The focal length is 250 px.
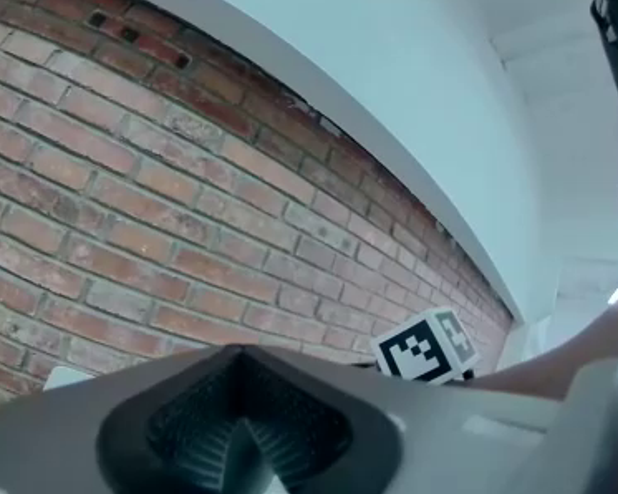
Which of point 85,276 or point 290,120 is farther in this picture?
point 290,120

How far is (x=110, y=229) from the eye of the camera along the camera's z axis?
0.32m

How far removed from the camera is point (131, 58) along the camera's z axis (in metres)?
0.30

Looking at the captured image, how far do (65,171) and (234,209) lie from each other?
0.31 meters

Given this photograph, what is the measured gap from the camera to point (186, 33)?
35.0cm

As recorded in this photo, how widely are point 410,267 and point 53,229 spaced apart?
36.43 inches

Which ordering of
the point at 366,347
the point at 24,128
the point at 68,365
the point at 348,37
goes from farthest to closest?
1. the point at 366,347
2. the point at 348,37
3. the point at 68,365
4. the point at 24,128

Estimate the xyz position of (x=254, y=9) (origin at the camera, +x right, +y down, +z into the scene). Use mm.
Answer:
(-63, -379, 295)

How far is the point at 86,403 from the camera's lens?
0.04m

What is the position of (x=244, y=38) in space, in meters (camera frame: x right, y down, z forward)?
(-0.093, -0.364, 0.344)

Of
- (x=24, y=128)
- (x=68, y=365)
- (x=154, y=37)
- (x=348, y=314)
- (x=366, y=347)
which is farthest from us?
(x=366, y=347)

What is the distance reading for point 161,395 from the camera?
2.31 inches

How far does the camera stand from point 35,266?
247 millimetres

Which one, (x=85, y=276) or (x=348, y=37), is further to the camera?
(x=348, y=37)

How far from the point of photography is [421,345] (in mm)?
220

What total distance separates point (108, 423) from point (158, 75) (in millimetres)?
509

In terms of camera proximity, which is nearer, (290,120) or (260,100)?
(260,100)

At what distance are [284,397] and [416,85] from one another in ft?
2.35

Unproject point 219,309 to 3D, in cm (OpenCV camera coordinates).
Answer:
(-16.8, 12.3, 45.6)

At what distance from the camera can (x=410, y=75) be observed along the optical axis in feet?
1.78

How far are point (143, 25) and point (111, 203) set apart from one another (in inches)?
13.99

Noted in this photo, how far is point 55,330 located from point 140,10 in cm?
62.6

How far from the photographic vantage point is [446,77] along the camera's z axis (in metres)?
0.67
